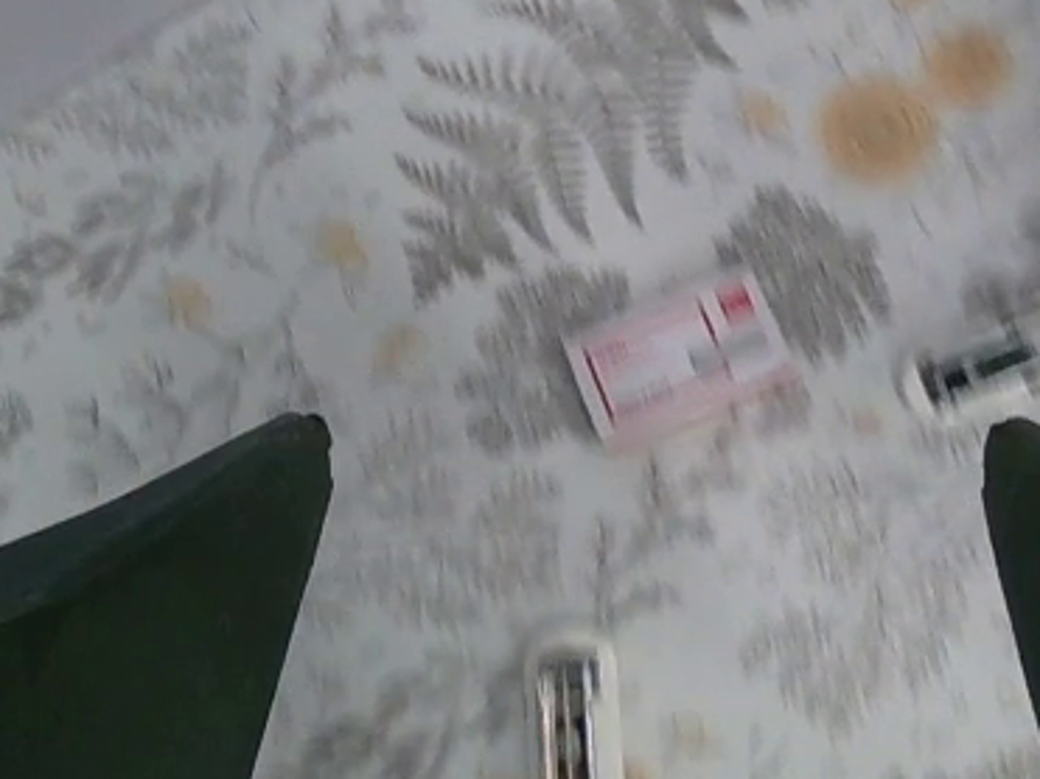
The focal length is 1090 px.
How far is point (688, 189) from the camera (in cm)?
38.3
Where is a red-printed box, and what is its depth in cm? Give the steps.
Location: (674, 362)
Edge pixels: (585, 400), (773, 319)
Apparent span = √((773 − 585)² + (400 − 319)²) = 205 px
True span ≈ 6.7 cm
Distance from the camera = focal length × true span / apparent span = 1090 × 6.7 / 205 = 35.6 cm
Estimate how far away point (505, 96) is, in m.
0.392
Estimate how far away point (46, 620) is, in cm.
8.4
